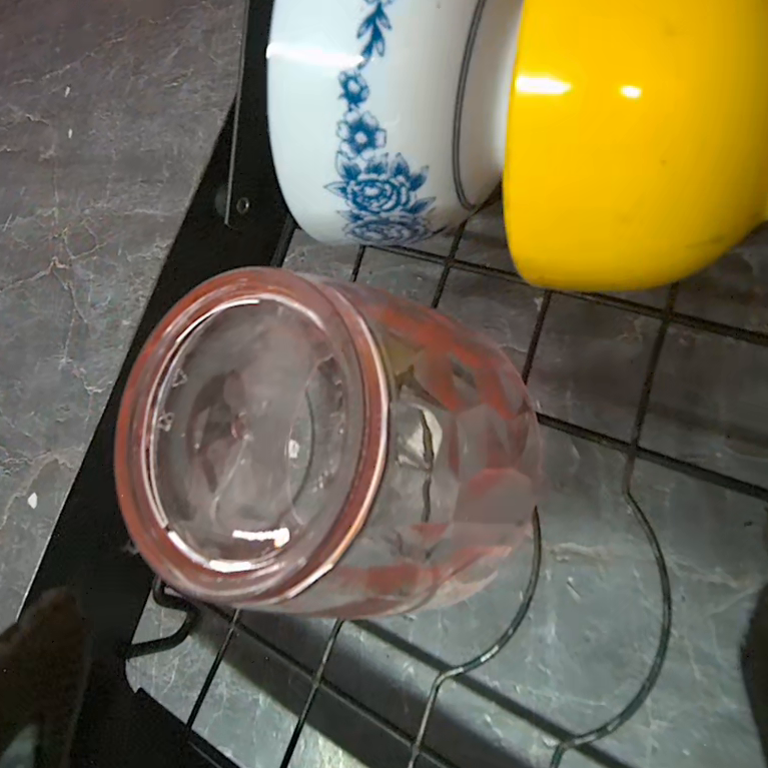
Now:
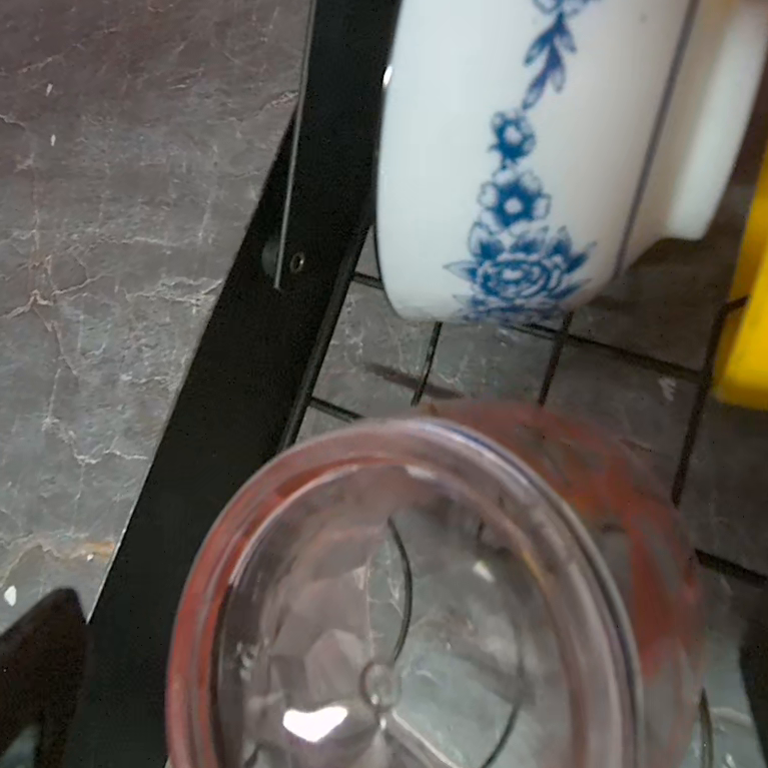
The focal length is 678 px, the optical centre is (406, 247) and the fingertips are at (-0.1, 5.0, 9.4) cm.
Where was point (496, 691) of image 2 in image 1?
[321, 443]
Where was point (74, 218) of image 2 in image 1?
[86, 196]
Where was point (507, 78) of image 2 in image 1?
[346, 48]
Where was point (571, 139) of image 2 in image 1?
[395, 89]
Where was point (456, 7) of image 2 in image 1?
[310, 2]
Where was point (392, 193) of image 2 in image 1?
[278, 134]
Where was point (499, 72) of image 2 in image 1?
[340, 44]
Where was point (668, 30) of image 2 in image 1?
[461, 13]
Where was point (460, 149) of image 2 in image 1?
[320, 99]
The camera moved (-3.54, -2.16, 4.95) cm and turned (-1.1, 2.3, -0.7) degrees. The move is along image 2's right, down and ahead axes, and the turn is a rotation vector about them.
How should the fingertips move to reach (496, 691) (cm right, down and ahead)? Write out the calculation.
Match in image 1: (321, 443)
Lens distortion: small
Corrected for the turn = (321, 443) rotated by (1.1, -2.3, 0.7) degrees = (291, 429)
Parallax in y = 429 - 691 = -262 px
Pixels from centre = 429 - 247 = 182 px
Depth = (focal length * move down - pixels from centre * move ahead) / parallax = (678 * (-2.16) - 182 * 4.95) / (-262) = (-1464.48 - 900.9) / (-262) = -2365.38 / (-262) = 9.0 cm
Right of the camera ≈ 1.2 cm
Down from the camera ≈ 5.5 cm
From the fingertips = (right, down, depth) - fingertips = (1.2, 5.5, 9.0) - (-0.1, 5.0, 9.4) = (1.3, 0.5, -0.4) cm
Between the fingers? yes
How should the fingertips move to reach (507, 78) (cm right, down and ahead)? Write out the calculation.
Match in image 1: (346, 48)
Lens distortion: small
Corrected for the turn = (346, 48) rotated by (1.1, -2.3, 0.7) degrees = (321, 32)
Parallax in x = 321 - 507 = -186 px
Pixels from centre = 321 - 406 = -85 px
Depth = (focal length * move right - pixels from centre * move ahead) / parallax = (678 * (-3.54) - (-85) * 4.95) / (-186) = (-2400.12 - (-420.75)) / (-186) = -1979.37 / (-186) = 10.6 cm
Right of the camera = (x - centre x) * depth / focal length = (507 - 406) * 10.6 / 678 = 1.6 cm
Down from the camera = (y - centre y) * depth / focal length = (78 - 247) * 10.6 / 678 = -2.6 cm
From the fingertips = (right, down, depth) - fingertips = (1.6, -2.6, 10.6) - (-0.1, 5.0, 9.4) = (1.7, -7.6, 1.2) cm
Between the fingers? no
